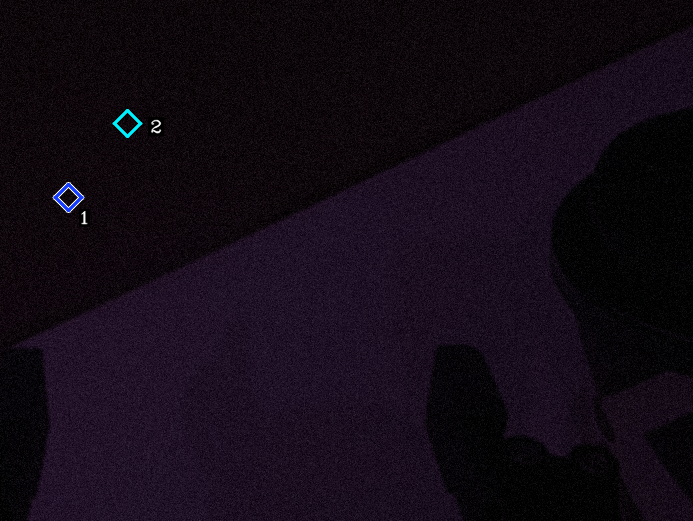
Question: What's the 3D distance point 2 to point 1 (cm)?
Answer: about 4.0 centimetres

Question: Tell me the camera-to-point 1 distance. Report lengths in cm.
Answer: about 38.2 centimetres

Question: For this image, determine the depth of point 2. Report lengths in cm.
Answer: about 38.3 centimetres

